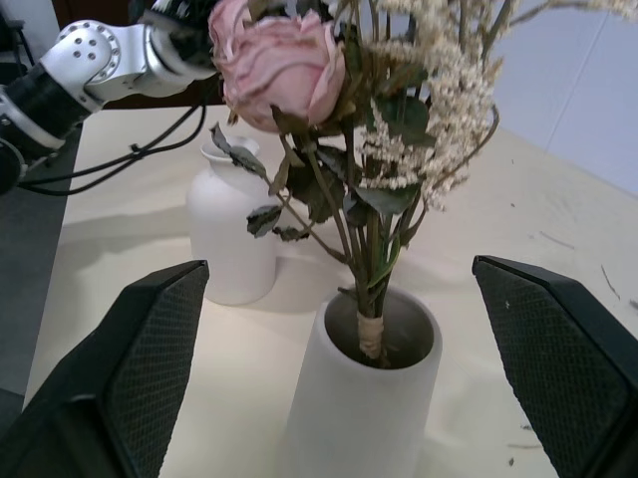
Prompt: What distance is pixel 290,130 from the camera at, in centimeters? Digits only.
Response: 13.3

Prompt: Measure pixel 553,90 to pixel 290,130, straight line. Measure in centimeters. Digits only.
Response: 75.0

Prompt: how far away is pixel 401,80 from the camera in this shot
Measure in centimeters. Digits only.
Response: 12.2

Prompt: I want to know how far pixel 489,267 is from the camera. Measure in centimeters. Digits only.
Response: 9.3

Prompt: Is pixel 256,88 less than 29 cm out from the lens?
Response: Yes.

